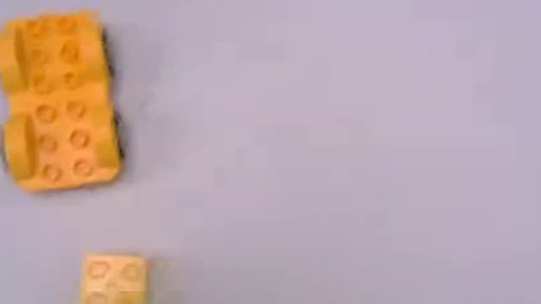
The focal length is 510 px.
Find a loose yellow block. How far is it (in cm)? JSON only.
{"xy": [112, 300], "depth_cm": 25.3}
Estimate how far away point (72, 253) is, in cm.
27.6
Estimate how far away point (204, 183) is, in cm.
29.1
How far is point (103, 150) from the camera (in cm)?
25.9
